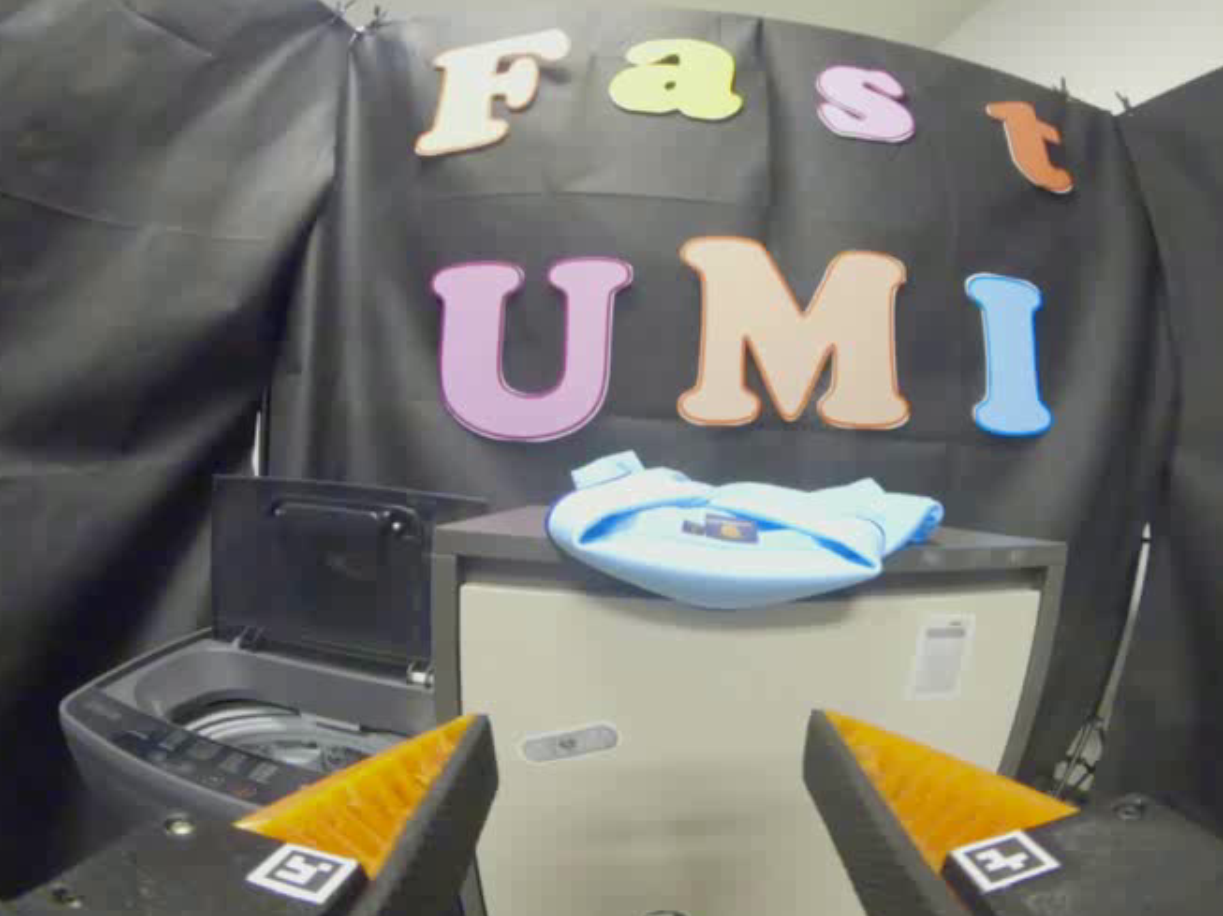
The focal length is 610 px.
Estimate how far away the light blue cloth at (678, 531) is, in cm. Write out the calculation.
Actual size ≈ 17.2 cm
Edges: (547, 516), (886, 555)
Apparent size = sqrt((886 - 547)^2 + (555 - 516)^2) = 341 px
Distance from the camera = focal length * actual size / apparent size = 610 * 17.2 / 341 = 30.8 cm
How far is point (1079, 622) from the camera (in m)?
0.883
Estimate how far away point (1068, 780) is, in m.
0.914
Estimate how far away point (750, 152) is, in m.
0.845
